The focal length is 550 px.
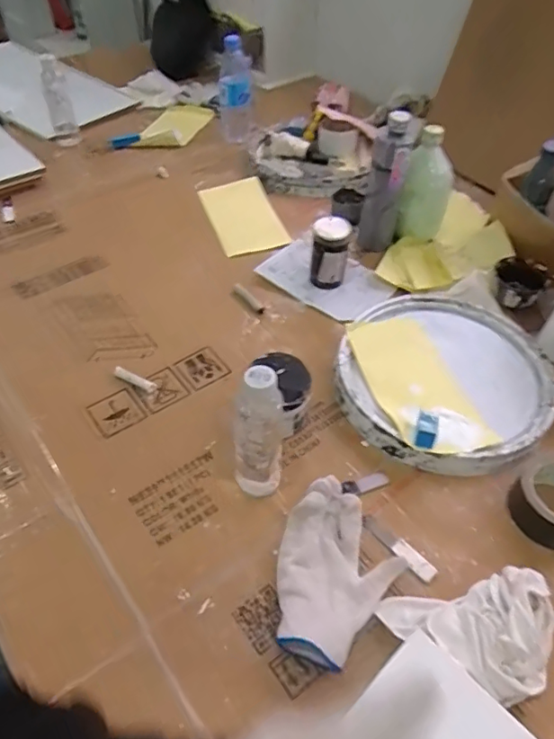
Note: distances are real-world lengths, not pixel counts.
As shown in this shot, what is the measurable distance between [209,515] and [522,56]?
0.96 metres

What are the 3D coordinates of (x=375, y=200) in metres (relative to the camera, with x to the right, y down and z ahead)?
(0.158, -0.271, 0.876)

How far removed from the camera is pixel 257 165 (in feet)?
3.47

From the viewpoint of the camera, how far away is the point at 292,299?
87.6 centimetres

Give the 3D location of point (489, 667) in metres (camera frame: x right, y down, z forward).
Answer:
(0.188, 0.264, 0.484)

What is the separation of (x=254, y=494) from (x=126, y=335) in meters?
0.32

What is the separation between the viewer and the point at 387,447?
68.9 cm

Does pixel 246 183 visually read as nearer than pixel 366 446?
No

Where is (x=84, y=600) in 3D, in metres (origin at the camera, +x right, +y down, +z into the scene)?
(-0.199, 0.239, 0.566)

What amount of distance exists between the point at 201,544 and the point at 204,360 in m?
0.27

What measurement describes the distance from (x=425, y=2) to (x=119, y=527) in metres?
1.30

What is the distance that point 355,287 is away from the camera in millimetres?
889

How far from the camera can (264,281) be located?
87.9cm

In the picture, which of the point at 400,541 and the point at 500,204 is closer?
the point at 400,541

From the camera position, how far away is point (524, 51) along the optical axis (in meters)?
0.98

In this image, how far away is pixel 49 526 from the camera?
0.62m

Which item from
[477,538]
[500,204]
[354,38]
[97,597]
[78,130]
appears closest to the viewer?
[97,597]

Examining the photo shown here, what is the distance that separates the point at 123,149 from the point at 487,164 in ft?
2.43

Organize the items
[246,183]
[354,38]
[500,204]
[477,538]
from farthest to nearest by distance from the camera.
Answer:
[354,38]
[246,183]
[500,204]
[477,538]

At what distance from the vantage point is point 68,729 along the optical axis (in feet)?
0.89

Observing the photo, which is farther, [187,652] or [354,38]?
[354,38]

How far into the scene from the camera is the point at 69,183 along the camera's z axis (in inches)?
42.23

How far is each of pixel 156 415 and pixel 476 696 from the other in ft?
1.54
